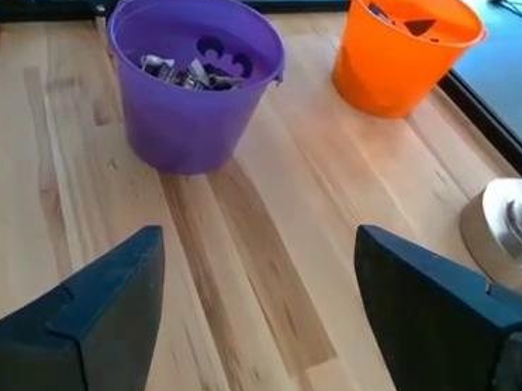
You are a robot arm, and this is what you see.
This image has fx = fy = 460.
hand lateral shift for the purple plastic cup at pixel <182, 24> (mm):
53 left
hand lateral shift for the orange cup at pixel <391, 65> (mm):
166 right
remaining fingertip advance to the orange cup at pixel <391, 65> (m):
0.400
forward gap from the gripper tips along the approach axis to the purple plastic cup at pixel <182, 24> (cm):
36.9
